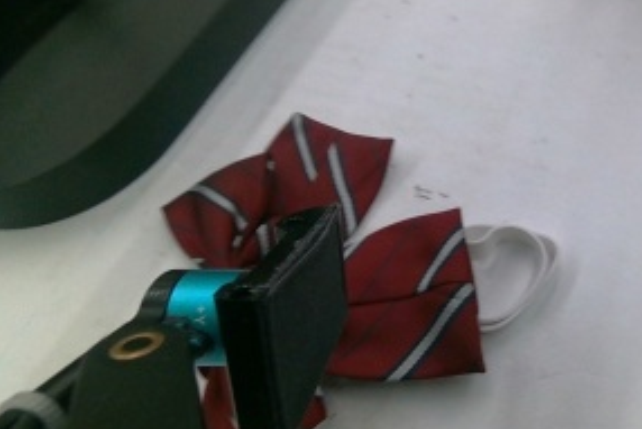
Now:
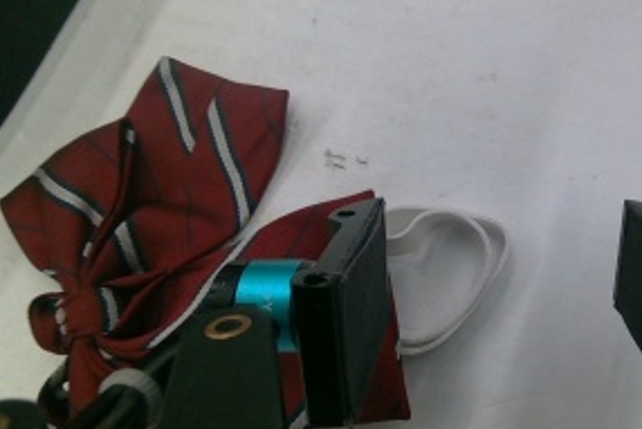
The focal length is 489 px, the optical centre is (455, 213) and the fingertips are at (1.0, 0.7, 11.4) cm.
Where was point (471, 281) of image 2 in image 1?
[527, 283]
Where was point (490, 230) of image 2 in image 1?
[545, 244]
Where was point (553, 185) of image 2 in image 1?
[590, 218]
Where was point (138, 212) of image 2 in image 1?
[272, 219]
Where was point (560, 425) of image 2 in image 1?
[597, 395]
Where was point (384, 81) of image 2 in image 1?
[462, 140]
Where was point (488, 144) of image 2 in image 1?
[540, 187]
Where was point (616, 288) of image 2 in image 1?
out of view
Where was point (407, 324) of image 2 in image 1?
[477, 313]
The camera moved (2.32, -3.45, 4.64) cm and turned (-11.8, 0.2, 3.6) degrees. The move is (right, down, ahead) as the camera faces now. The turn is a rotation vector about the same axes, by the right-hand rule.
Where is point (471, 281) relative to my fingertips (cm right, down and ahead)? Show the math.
Same point in image 1: (527, 283)
Lens distortion: small
Without the rotation = (527, 283) rotated by (11.8, -0.2, -3.6) degrees = (526, 177)
Disparity in y = 177 - 281 = -104 px
Pixels from centre = 177 - 213 = -36 px
Depth = (focal length * move down - pixels from centre * move ahead) / disparity = (489 * (-3.45) - (-36) * 4.64) / (-104) = (-1687.05 - (-167.04)) / (-104) = -1520.01 / (-104) = 14.6 cm
Right of the camera = (x - centre x) * depth / focal length = (471 - 455) * 14.6 / 489 = 0.5 cm
Down from the camera = (y - centre y) * depth / focal length = (281 - 213) * 14.6 / 489 = 2.0 cm
Offset = (right, down, depth) - fingertips = (0.5, 2.0, 14.6) - (1.0, 0.7, 11.4) = (-0.5, 1.3, 3.2) cm
Between the fingers? no
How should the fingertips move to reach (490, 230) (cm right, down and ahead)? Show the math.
Same point in image 1: (545, 244)
Lens distortion: small
Without the rotation = (545, 244) rotated by (11.8, -0.2, -3.6) degrees = (543, 137)
Disparity in y = 137 - 230 = -93 px
Pixels from centre = 137 - 213 = -76 px
Depth = (focal length * move down - pixels from centre * move ahead) / disparity = (489 * (-3.45) - (-76) * 4.64) / (-93) = (-1687.05 - (-352.64)) / (-93) = -1334.41 / (-93) = 14.3 cm
Right of the camera = (x - centre x) * depth / focal length = (490 - 455) * 14.3 / 489 = 1.0 cm
Down from the camera = (y - centre y) * depth / focal length = (230 - 213) * 14.3 / 489 = 0.5 cm
Offset = (right, down, depth) - fingertips = (1.0, 0.5, 14.3) - (1.0, 0.7, 11.4) = (0.0, -0.2, 2.9) cm
Between the fingers? no
